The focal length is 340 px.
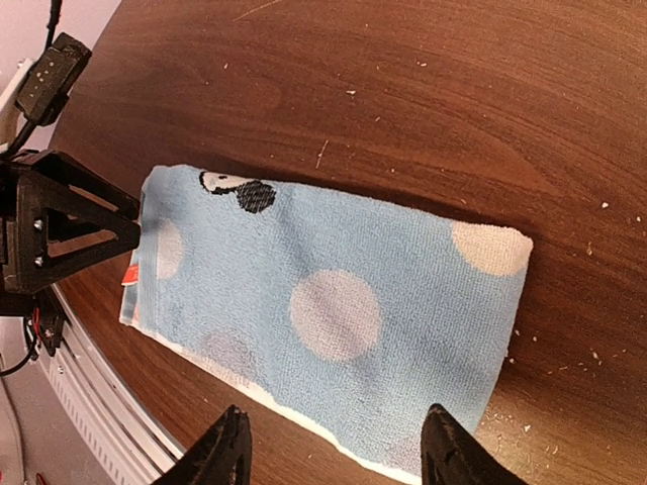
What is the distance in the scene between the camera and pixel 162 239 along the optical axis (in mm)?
214

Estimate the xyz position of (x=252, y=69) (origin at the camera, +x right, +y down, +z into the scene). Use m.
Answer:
(-0.059, -0.132, 0.237)

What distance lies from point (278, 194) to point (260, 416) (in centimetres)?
13.8

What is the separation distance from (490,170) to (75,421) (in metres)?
0.47

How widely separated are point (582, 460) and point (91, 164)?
498 mm

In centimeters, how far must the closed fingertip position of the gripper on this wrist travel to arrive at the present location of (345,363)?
6.5

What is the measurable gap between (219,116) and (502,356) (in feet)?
0.80

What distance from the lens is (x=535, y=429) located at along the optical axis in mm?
133

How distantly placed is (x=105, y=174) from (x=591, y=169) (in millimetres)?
407

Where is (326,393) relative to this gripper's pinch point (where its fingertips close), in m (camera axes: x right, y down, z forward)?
(-0.003, 0.022, 0.068)

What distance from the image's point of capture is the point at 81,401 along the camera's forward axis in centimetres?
28.1

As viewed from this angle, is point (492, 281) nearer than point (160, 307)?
Yes

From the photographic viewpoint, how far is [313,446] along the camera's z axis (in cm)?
17.9

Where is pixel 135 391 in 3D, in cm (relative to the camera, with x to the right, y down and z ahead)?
(-16.8, 13.2, 24.7)

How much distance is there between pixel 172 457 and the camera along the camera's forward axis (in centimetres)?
22.4

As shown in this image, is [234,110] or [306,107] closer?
[306,107]

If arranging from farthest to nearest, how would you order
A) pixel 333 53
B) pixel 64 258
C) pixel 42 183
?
pixel 333 53, pixel 64 258, pixel 42 183

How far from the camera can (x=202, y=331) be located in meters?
0.20

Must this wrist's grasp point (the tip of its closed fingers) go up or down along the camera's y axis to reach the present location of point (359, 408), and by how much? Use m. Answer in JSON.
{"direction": "down", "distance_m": 0.026}

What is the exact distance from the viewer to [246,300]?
188 mm

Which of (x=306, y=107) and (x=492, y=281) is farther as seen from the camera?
(x=306, y=107)

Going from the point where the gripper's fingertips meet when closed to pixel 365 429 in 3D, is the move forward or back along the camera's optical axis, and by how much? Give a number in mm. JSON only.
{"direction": "forward", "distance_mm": 55}

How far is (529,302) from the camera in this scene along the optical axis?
146 mm

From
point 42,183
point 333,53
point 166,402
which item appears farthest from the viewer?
point 166,402

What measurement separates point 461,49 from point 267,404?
23.9 cm

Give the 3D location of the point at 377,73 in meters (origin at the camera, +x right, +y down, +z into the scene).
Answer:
(0.030, -0.104, 0.194)

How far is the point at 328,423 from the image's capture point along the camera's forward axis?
0.520 ft
